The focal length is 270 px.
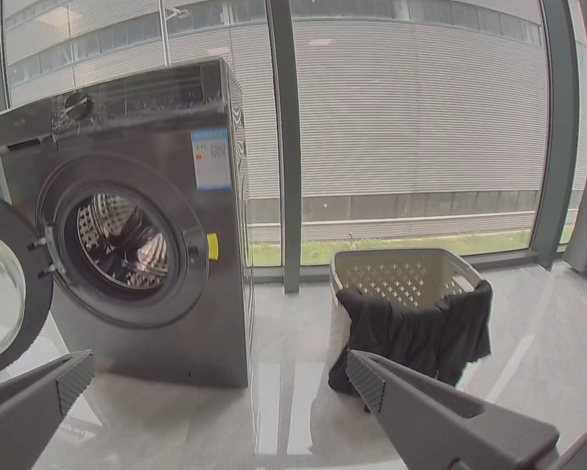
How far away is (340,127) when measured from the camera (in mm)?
1100

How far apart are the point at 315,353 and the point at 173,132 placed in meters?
0.798

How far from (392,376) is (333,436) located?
0.716 m

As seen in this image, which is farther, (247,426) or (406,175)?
(406,175)

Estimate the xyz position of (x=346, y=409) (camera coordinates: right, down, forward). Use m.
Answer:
(0.169, 0.476, 0.703)

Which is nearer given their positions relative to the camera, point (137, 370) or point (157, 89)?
point (157, 89)

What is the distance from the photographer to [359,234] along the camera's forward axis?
1.307 meters

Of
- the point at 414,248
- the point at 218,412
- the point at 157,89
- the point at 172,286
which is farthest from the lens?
the point at 414,248

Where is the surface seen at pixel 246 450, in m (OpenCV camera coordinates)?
(-0.081, 0.535, 0.571)

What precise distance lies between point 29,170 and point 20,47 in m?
1.172

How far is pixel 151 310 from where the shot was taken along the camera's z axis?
0.591 meters

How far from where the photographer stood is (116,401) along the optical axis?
61.9 cm

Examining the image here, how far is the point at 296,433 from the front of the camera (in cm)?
63.0

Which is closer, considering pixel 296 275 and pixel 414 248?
pixel 414 248

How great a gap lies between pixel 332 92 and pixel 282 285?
86.3 cm

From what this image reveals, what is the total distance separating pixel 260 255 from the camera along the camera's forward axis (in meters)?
1.282

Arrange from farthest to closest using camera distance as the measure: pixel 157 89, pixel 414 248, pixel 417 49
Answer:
pixel 417 49 > pixel 414 248 > pixel 157 89

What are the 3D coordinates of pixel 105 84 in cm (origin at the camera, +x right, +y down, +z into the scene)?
(-34.0, -29.0, 38.4)

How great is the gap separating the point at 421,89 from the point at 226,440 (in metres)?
1.412

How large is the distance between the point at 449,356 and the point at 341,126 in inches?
35.01

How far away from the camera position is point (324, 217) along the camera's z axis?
125.4 centimetres

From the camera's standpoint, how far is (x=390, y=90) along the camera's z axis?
1054 millimetres

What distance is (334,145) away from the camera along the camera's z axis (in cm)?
112.7
